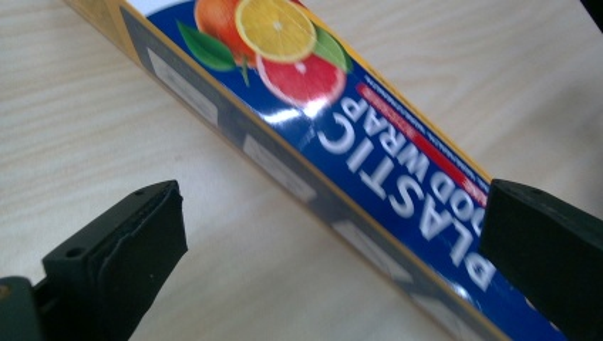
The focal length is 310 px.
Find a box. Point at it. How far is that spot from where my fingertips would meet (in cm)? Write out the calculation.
Where the fingertips would meet: pixel (328, 191), depth ≈ 11.4 cm
Box: pixel (248, 57), depth ≈ 11.1 cm
Ahead = object depth − fingertip depth = 11.1 − 11.4 = -0.3 cm
Right of the fingertips ≈ -2.9 cm
Down from the fingertips ≈ -4.8 cm
Straight-line distance = √(ahead² + right² + down²) = √((-0.3)² + (-2.9)² + (-4.8)²) = 5.6 cm
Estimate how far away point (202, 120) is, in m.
0.151
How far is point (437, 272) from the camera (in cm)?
11.0
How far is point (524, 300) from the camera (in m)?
0.114
